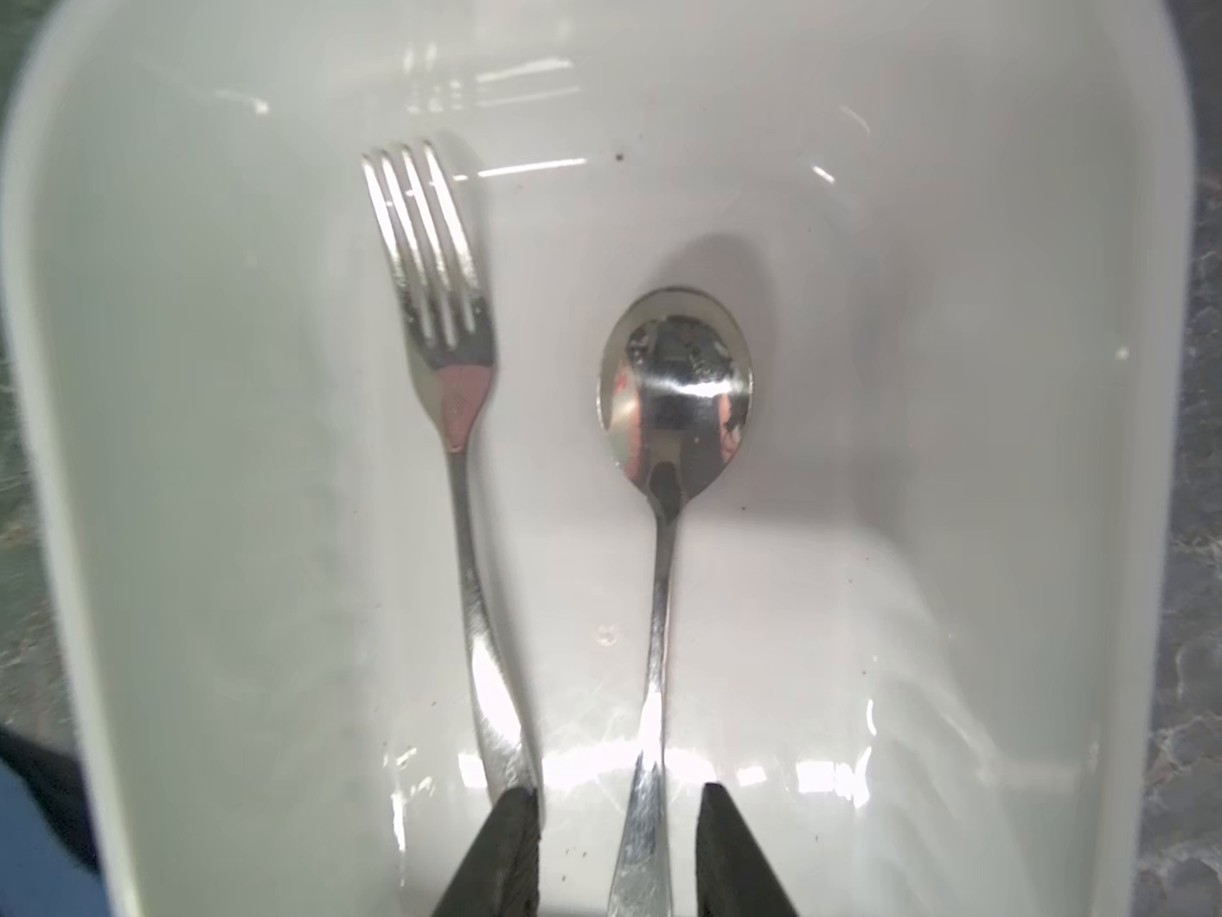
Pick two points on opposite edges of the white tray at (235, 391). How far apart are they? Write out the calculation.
Real size ≈ 16.4 cm
Opposite edges: (43, 519), (1164, 519)
Size in pixels = 1164 - 43 = 1121 px
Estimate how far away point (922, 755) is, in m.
0.131
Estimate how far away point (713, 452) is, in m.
0.134
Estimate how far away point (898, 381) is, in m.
0.128
